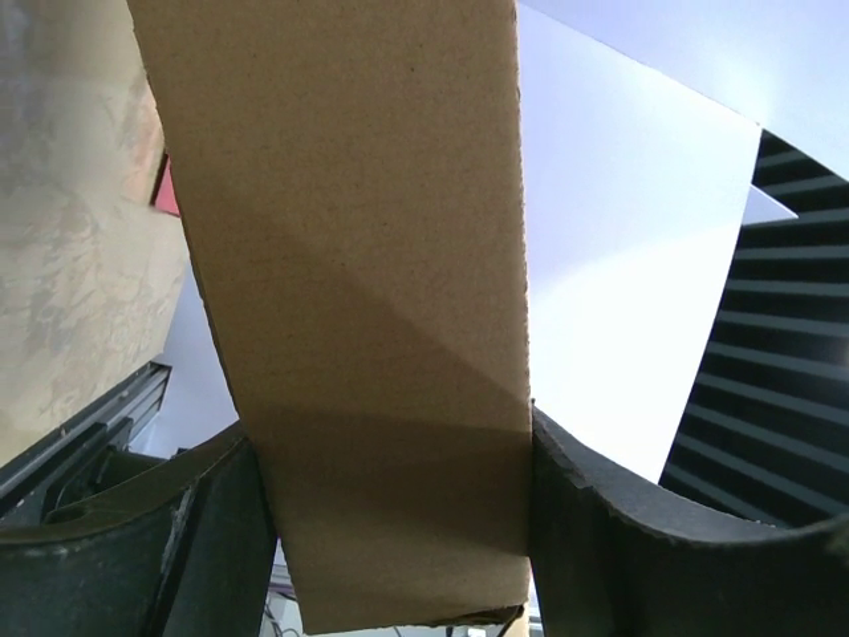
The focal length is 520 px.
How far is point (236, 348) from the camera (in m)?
0.10
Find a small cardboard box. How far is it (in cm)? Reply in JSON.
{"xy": [342, 133], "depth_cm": 8.5}
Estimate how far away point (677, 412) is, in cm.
103.6
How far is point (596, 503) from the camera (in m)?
0.08
